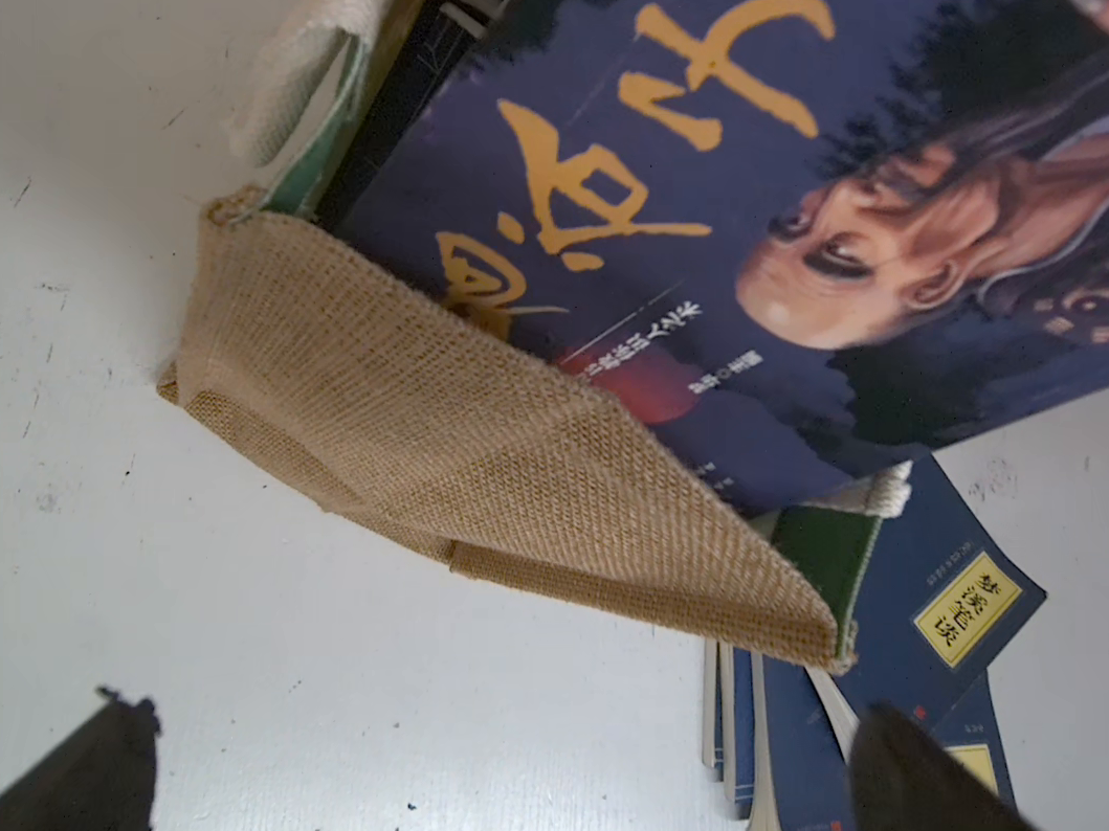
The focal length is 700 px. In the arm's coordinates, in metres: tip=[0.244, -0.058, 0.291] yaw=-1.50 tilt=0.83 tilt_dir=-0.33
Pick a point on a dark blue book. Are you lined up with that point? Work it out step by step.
Dark blue book: at (915, 154)
Where the gripper would land if it went straight down: (279, 611)
Error right in the image ≈ 0.071 m
Error up in the image ≈ 0.088 m
Image right, in the arm's axes = (cos(yaw), sin(yaw)) = (cos(-1.50), sin(-1.50)) = (0.071, -0.997)
Image up, in the arm's axes = (-sin(yaw), cos(yaw)) = (0.997, 0.071)
Move = error right · image right + error up · image up = 0.071 · (0.071, -0.997) + 0.088 · (0.997, 0.071) = (0.093, -0.065) m
Target = tip + move = (0.244, -0.058) + (0.093, -0.065) = (0.337, -0.123) m
Length of the move = √(0.093² + (-0.065)²) = 0.113 m
Lined up (within 0.02 m)? 0.113 ≥ 0.02, so no
